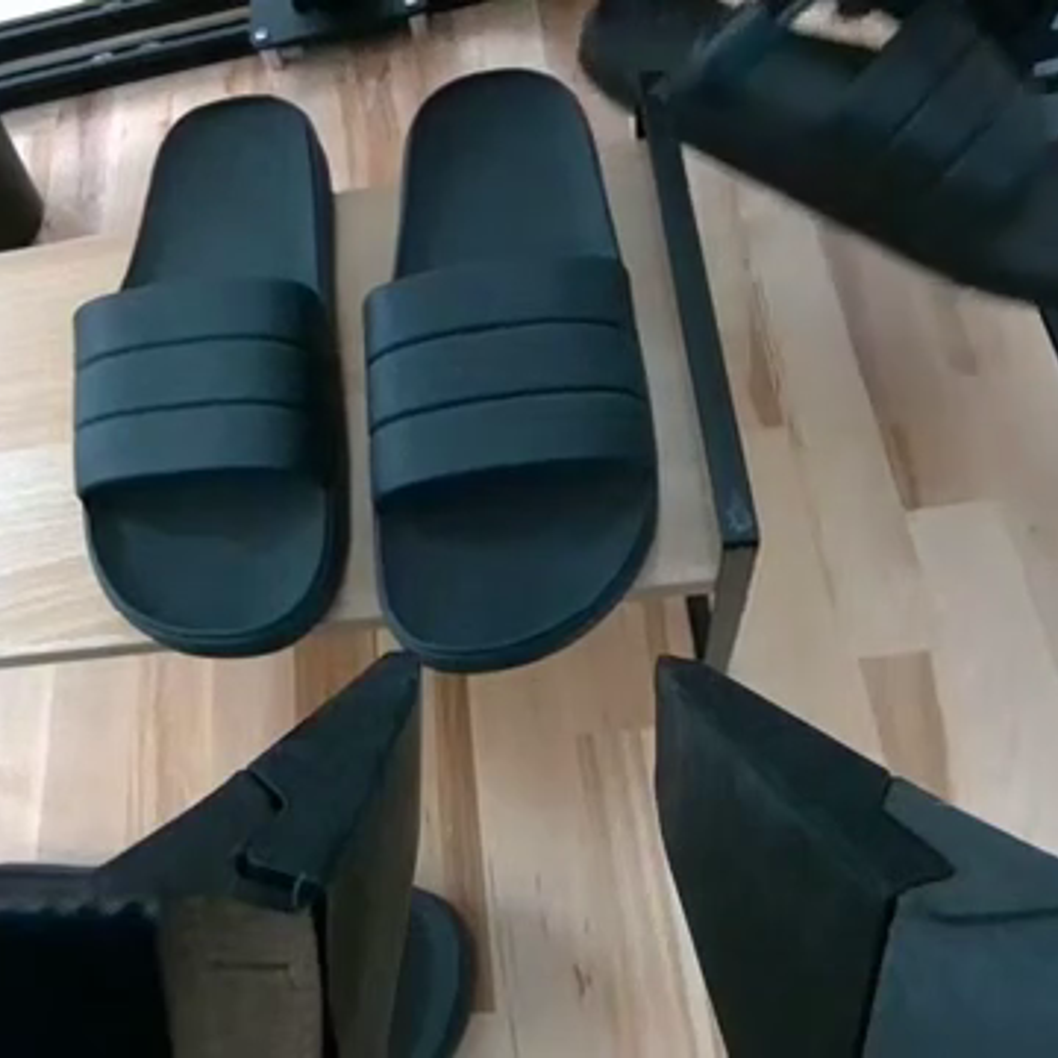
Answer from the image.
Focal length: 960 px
To grasp the black slide at pixel (x=506, y=380), what opening width is needed in inches?
I'd estimate 3.4 inches.
Tell me the distance between the camera and the black slide at pixel (x=506, y=380). Answer in inches.
11.6 inches or so.
